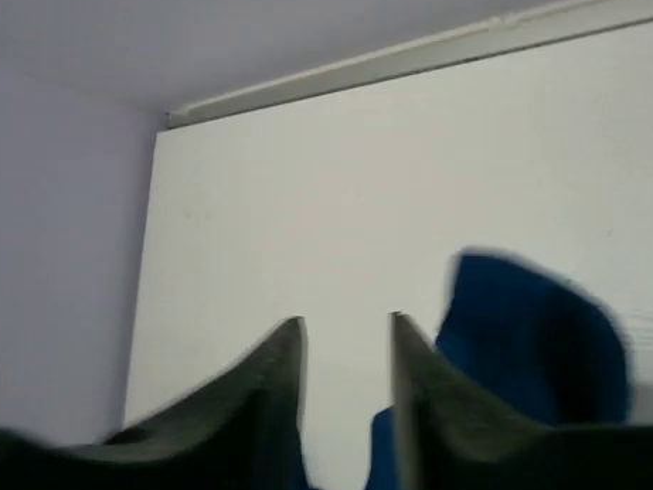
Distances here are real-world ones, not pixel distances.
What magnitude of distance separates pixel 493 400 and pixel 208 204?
2.332 feet

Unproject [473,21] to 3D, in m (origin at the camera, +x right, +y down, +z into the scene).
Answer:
(0.127, -0.193, 0.477)

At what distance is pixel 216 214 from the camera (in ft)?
2.471

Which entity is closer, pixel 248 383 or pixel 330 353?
pixel 248 383

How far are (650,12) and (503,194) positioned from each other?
162 millimetres

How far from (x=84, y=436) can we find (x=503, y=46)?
2.668ft

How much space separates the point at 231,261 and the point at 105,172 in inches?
11.79

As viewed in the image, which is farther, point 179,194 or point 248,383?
point 179,194

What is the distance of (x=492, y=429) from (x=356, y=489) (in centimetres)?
48.6

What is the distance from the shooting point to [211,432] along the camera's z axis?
2.94 inches

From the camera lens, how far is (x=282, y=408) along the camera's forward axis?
10.3cm

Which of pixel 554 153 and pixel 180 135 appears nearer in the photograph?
pixel 554 153

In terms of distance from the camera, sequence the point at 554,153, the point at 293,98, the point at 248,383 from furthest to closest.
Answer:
1. the point at 293,98
2. the point at 554,153
3. the point at 248,383

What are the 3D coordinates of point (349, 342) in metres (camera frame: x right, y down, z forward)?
(0.022, 0.095, 0.544)

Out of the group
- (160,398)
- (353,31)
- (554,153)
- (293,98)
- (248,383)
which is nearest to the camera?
(248,383)

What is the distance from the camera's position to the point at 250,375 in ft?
0.332

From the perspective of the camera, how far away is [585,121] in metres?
0.396

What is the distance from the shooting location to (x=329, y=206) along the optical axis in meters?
0.590

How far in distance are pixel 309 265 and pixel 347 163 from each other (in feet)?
0.378

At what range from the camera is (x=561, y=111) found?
1.350 ft

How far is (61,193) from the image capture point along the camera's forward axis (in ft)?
2.744

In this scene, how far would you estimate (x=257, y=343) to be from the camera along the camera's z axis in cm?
65.4

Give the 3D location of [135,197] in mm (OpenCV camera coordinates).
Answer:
(-301, -75, 907)
